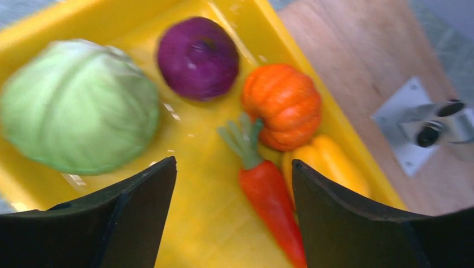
Say the depth of the green cabbage. Report lengths in millimetres. Leave out the unit.

147

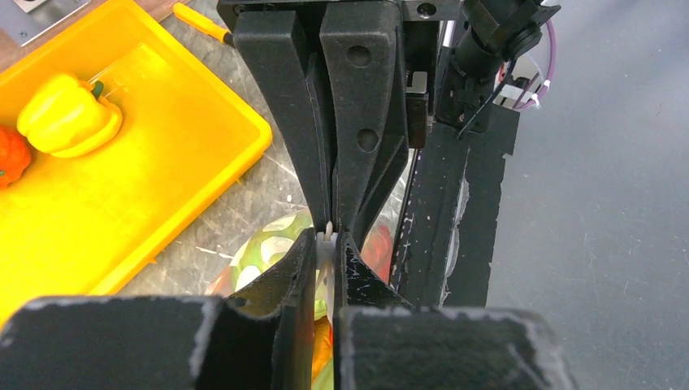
Say the depth of the food at <70, 119>. Report lengths in millimetres. Leave out the unit.

354

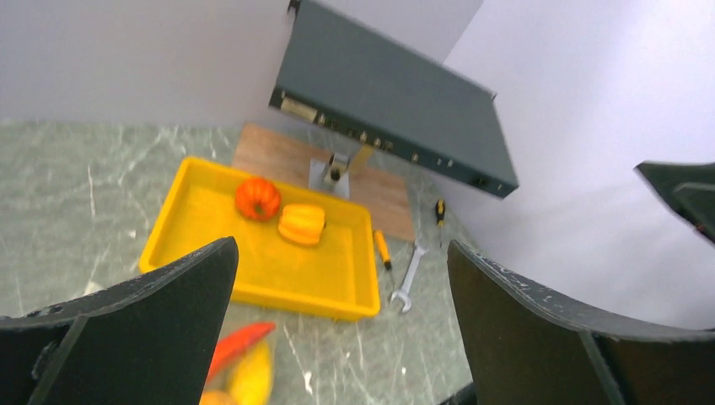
Say the depth of the food at <256, 191>. Report lengths in millimetres. Leave out the unit.

650

